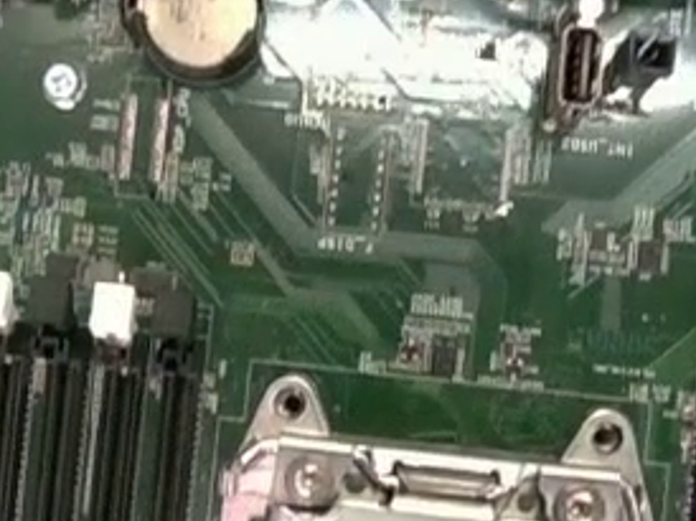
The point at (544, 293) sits 0.179 m from the camera.
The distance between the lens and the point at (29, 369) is 0.172 m.
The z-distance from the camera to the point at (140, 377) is 0.173 m.
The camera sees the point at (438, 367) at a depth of 0.177 m.
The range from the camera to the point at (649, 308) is 0.179 m.
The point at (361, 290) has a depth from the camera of 0.179 m.
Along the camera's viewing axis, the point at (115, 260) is 0.180 m out.
